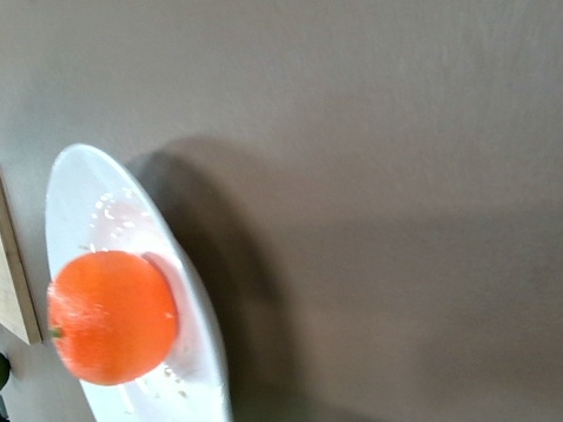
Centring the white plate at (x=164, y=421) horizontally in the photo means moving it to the right.
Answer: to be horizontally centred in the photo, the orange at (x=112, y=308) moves right.
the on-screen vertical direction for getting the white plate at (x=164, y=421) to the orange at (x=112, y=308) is up
